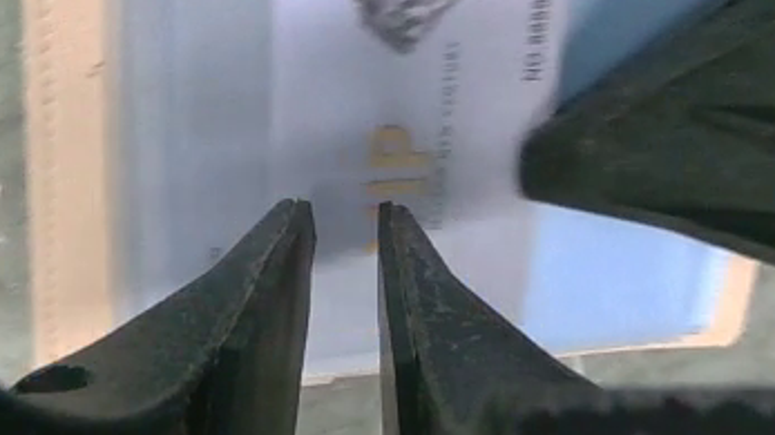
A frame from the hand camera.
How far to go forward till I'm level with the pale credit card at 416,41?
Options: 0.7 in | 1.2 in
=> 1.2 in
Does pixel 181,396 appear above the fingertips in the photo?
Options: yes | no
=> no
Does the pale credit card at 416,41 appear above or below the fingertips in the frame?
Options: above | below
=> above
